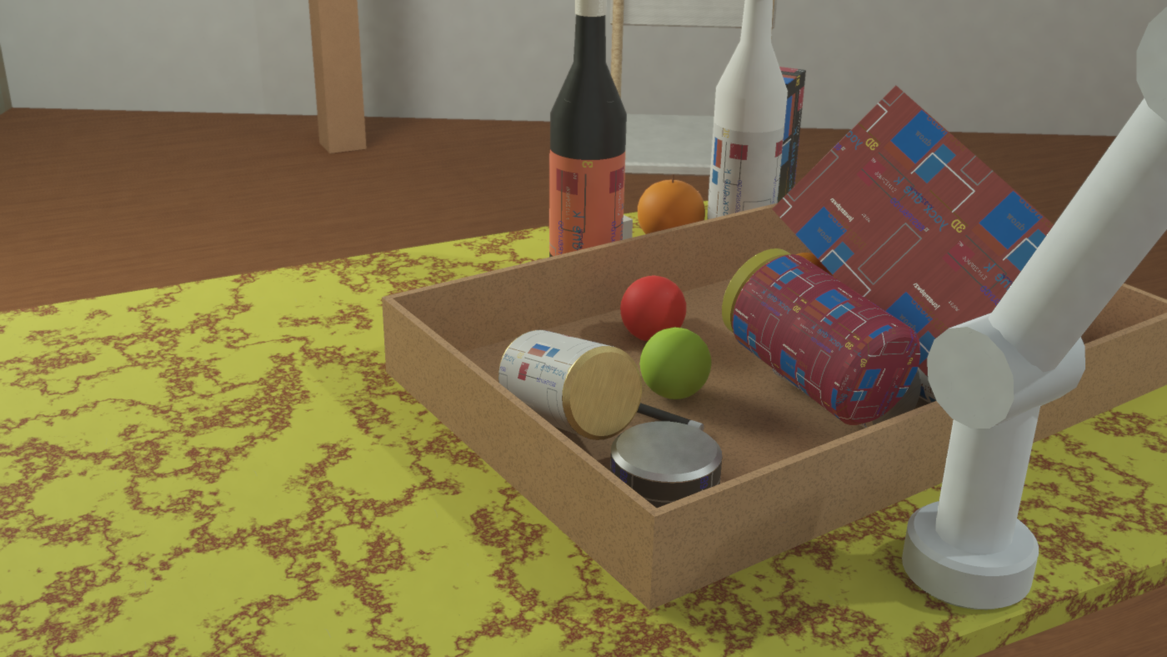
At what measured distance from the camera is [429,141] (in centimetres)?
450.3

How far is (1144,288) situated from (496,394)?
116.96 inches

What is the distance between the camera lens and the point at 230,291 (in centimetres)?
126.1

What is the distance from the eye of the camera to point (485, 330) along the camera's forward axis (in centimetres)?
114.6

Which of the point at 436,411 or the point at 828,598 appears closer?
the point at 828,598

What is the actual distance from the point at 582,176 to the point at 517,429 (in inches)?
14.32

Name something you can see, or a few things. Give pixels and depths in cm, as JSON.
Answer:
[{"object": "jar", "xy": [821, 335], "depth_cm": 92.6}, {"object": "box", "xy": [914, 220], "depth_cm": 99.8}]

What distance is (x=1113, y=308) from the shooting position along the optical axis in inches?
45.01

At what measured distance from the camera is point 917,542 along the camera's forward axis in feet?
2.728

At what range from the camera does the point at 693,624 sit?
80.0cm

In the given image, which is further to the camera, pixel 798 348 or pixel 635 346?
pixel 635 346

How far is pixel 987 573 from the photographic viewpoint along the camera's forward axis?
803 mm

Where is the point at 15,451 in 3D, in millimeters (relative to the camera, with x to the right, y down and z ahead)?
(-456, 99, 975)

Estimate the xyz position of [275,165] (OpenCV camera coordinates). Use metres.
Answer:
(-1.069, -0.565, 4.217)

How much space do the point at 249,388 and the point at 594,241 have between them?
1.213 feet

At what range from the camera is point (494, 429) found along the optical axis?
0.946 metres

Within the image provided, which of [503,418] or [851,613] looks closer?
[851,613]

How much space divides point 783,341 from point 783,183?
50.5 cm
